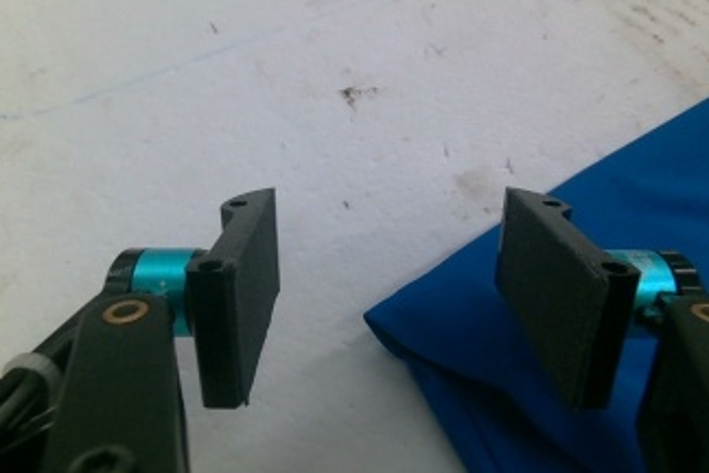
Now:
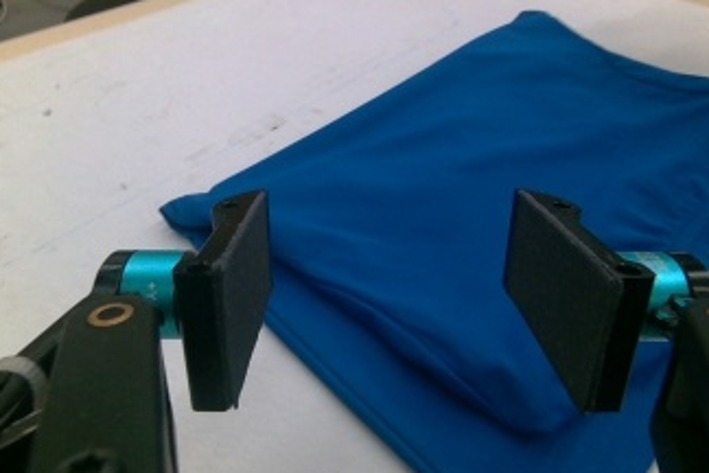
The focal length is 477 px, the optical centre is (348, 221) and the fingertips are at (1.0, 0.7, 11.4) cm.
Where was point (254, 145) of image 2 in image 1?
[408, 3]
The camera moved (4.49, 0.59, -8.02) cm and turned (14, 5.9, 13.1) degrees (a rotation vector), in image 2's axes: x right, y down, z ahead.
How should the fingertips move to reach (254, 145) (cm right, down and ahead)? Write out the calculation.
Match in image 1: (408, 3)
Lens distortion: small
Without the rotation = (408, 3) rotated by (-14, -5.9, -13.1) degrees = (322, 130)
Disparity in x = 322 − 254 = 68 px
Pixels from centre = 322 − 348 = -26 px
Depth = (focal length × move right − pixels from centre × move ahead) / disparity = (477 × 4.49 − (-26) × (-8.02)) / 68 = (2141.73 − 208.52) / 68 = 1933.21 / 68 = 28.4 cm
Right of the camera = (x − centre x) × depth / focal length = (254 − 348) × 28.4 / 477 = -5.6 cm
Down from the camera = (y − centre y) × depth / focal length = (145 − 221) × 28.4 / 477 = -4.5 cm
Offset = (right, down, depth) − fingertips = (-5.6, -4.5, 28.4) − (1.0, 0.7, 11.4) = (-6.6, -5.2, 17.0) cm
Would the fingertips close on that exact spot? no
